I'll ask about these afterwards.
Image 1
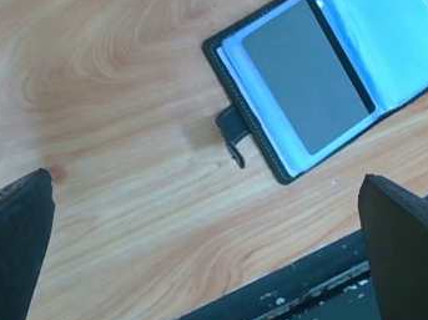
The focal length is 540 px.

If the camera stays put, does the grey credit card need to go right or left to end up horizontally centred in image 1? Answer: left
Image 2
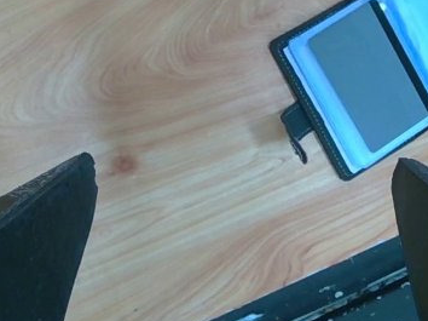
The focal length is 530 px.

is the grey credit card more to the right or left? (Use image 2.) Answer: right
